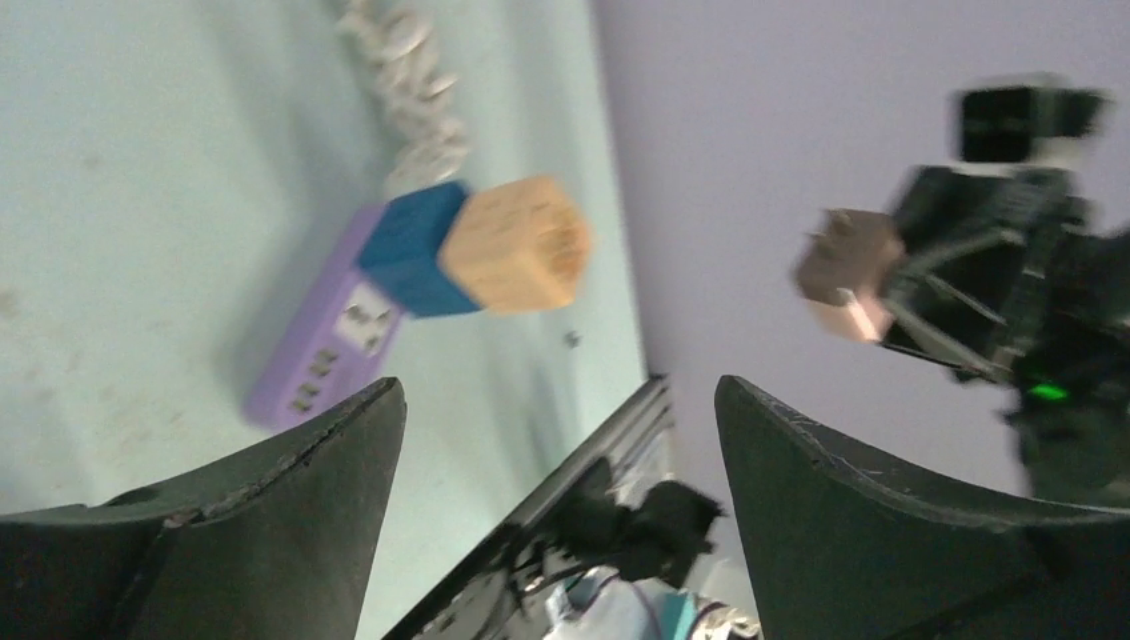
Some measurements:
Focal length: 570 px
Query: I need the width of the plug.
Result: 4cm
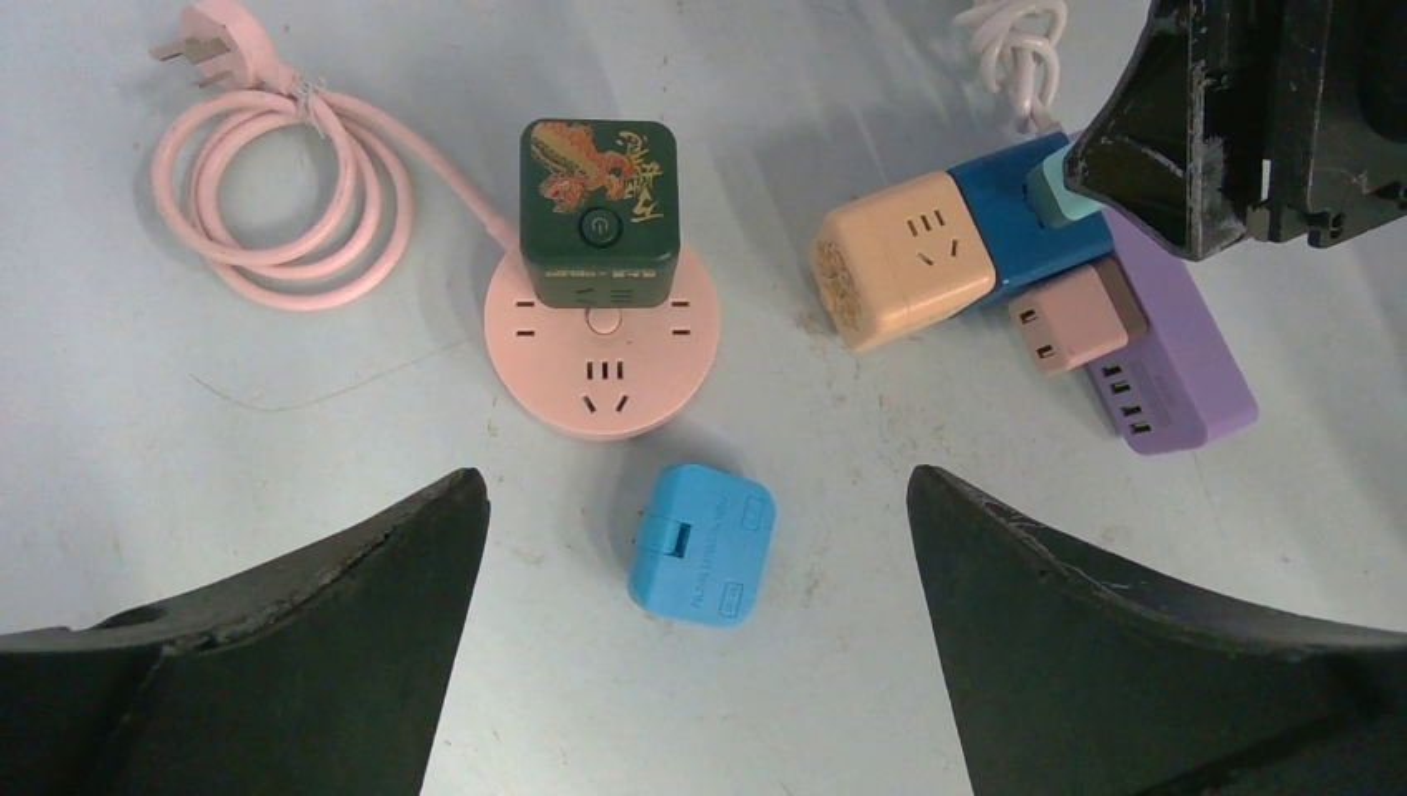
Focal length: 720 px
Query: I need the width of the loose light-blue adapter.
Result: 6cm
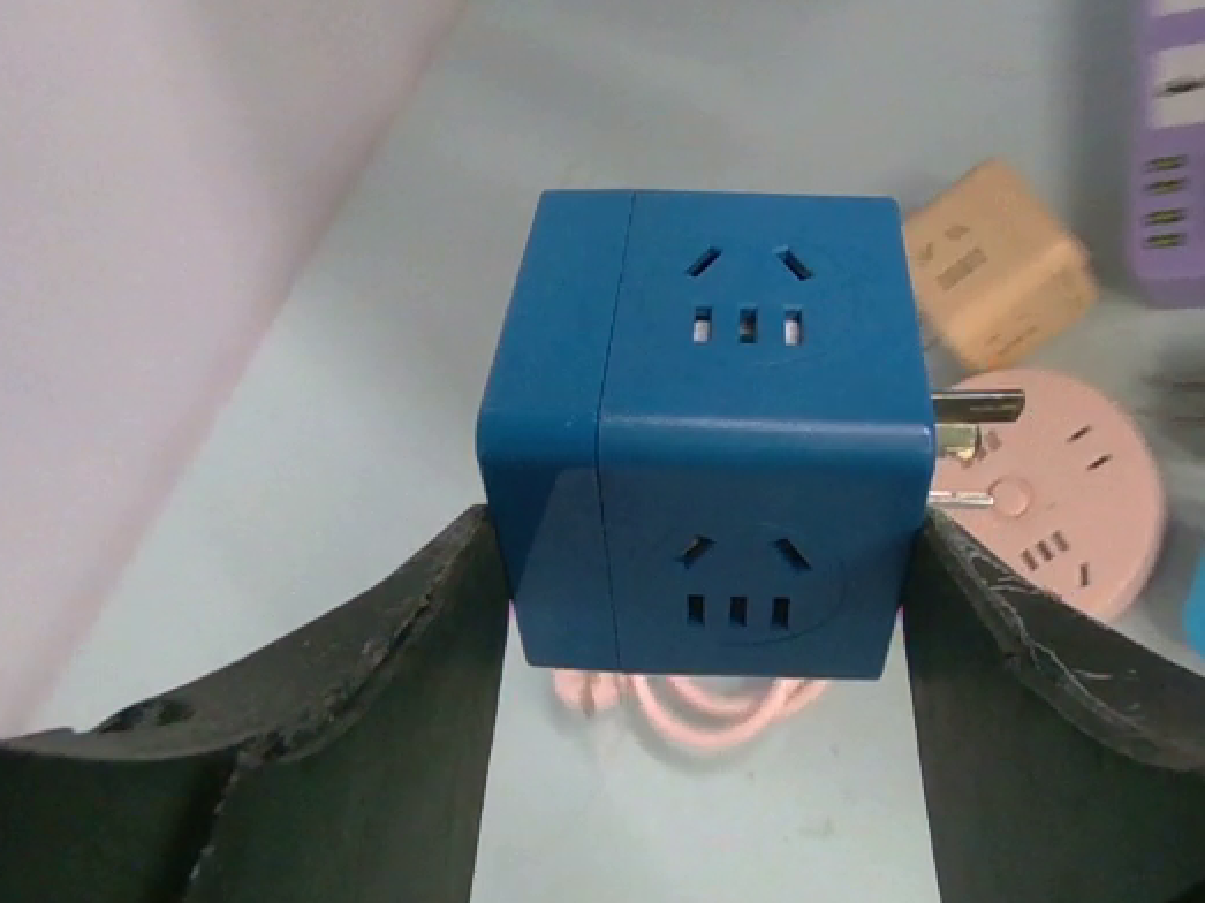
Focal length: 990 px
Query: I need the width of the blue socket cube.
Result: 6cm
